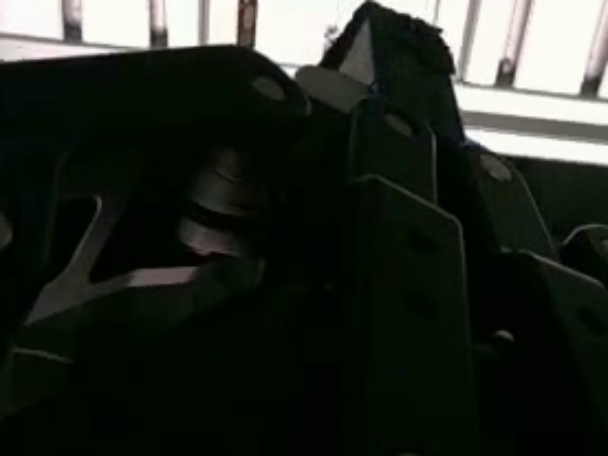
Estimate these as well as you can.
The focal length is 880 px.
[INFO] which nearer the spot at pixel (576, 104) vs the spot at pixel (228, 388): the spot at pixel (228, 388)
[INFO] depth of the spot at pixel (62, 177): 0.09 m
[INFO] closer to camera (the spot at pixel (241, 36) vs the spot at pixel (364, 313)): the spot at pixel (364, 313)
